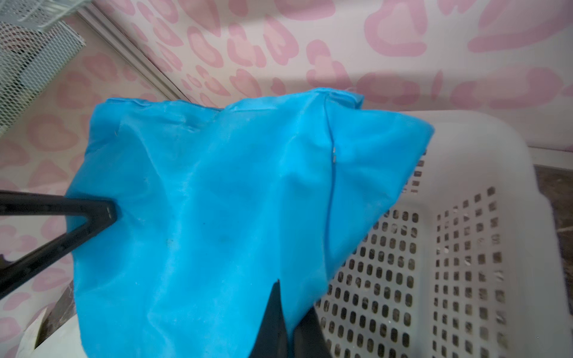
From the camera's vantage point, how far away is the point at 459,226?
0.165 m

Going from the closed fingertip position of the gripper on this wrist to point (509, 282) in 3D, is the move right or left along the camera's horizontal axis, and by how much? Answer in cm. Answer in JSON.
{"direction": "right", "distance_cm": 12.4}

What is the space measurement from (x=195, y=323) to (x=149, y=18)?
0.469 meters

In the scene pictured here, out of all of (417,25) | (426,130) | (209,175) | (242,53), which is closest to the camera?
(426,130)

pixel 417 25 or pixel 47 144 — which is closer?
pixel 417 25

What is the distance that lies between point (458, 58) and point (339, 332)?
0.281 metres

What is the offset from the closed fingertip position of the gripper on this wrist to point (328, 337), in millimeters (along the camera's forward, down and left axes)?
(114, 103, -46)

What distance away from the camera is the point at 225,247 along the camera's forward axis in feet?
0.448

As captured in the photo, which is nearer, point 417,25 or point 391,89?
point 417,25

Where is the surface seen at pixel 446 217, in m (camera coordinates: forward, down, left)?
(0.185, 0.033, -0.151)

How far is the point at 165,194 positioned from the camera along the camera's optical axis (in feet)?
0.505

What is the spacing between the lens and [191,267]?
0.458ft

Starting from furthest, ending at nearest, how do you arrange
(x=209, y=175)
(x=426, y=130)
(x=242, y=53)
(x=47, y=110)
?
(x=47, y=110) → (x=242, y=53) → (x=209, y=175) → (x=426, y=130)

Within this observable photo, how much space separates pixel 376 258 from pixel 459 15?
22.2cm

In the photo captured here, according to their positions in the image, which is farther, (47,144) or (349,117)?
(47,144)

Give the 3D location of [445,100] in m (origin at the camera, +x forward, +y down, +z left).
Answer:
(0.233, -0.085, -0.187)

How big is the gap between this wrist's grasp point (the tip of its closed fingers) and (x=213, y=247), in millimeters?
67

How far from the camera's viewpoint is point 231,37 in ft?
1.003

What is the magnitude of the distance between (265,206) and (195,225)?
0.056m

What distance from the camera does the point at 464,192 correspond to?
16.4cm

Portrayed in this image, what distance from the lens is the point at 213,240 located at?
0.141 m

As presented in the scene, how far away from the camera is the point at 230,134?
0.489 feet

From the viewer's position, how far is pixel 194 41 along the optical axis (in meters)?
0.355

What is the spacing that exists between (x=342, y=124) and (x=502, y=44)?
0.604 ft

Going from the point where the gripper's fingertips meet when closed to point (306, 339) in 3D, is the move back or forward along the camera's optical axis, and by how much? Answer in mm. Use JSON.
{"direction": "back", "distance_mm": 30}

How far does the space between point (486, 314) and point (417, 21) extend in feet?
0.731

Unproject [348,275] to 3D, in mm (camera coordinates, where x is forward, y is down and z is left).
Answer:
(227, 101, -73)
